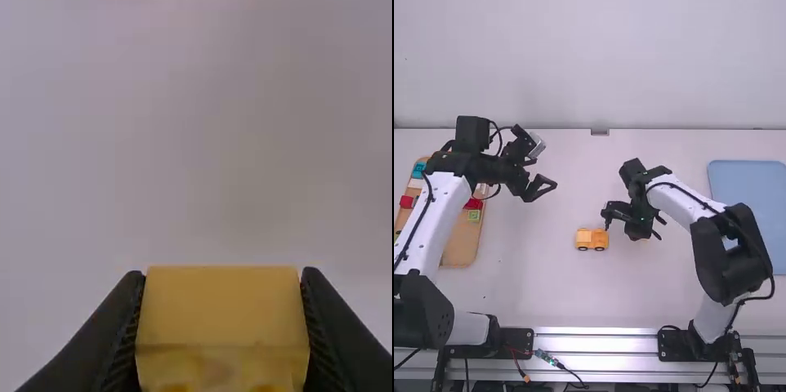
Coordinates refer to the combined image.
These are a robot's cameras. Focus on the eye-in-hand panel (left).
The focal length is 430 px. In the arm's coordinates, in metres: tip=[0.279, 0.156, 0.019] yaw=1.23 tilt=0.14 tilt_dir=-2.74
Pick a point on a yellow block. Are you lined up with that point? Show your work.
Yellow block: at (220, 313)
Where the gripper would land: (224, 294)
Gap right in the picture ≈ 0.001 m
Gap up in the picture ≈ 0.007 m (as if seen from straight overhead; perspective puts the point's pixel below the landing spot)
Picture right, in the arm's axes = (cos(yaw), sin(yaw)) = (cos(1.23), sin(1.23)) = (0.334, 0.942)
Picture up, in the arm's axes = (-sin(yaw), cos(yaw)) = (-0.942, 0.334)
Move = gap right × picture right + gap up × picture up = 0.001 × (0.334, 0.942) + 0.007 × (-0.942, 0.334) = (-0.006, 0.003) m
New position = tip + move = (0.279, 0.156) + (-0.006, 0.003) = (0.273, 0.159) m
Distance to move = √((-0.006)² + 0.003²) = 0.007 m
Lined up (within 0.02 m)? 0.007 < 0.02, so yes
